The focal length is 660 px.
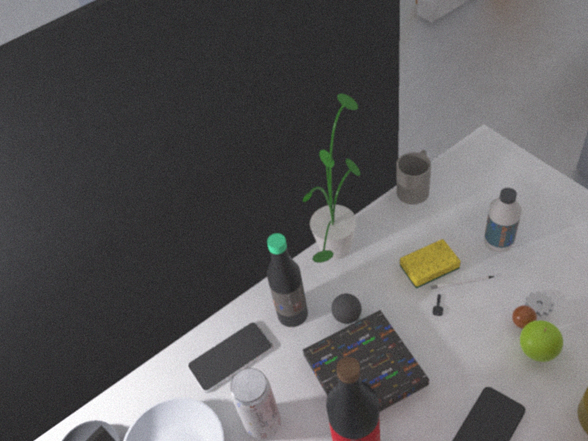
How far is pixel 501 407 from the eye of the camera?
1.09m

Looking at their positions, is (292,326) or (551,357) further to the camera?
(292,326)

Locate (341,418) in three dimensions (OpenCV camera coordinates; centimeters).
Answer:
(6.6, 27.6, 91.7)

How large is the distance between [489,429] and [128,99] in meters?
0.86

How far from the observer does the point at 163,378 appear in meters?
1.21

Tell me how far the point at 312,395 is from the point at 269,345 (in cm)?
12.6

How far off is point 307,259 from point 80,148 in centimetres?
48.8

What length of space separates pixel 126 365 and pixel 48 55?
889mm

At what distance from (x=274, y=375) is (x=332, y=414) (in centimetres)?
27.7

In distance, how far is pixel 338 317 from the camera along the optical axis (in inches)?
47.63

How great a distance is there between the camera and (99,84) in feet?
3.87

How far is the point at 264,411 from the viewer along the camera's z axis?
3.403 feet

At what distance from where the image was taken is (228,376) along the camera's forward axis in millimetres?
1192

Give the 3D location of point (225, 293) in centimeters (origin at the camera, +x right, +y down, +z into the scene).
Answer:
(-18.6, 19.9, 179.8)

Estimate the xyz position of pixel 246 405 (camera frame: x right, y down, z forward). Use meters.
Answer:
(-0.072, 0.283, 1.011)

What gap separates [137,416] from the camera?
1172 millimetres

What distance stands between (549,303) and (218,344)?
24.34 inches

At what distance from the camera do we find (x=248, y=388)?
1.02 meters

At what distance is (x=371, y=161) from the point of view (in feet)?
6.15
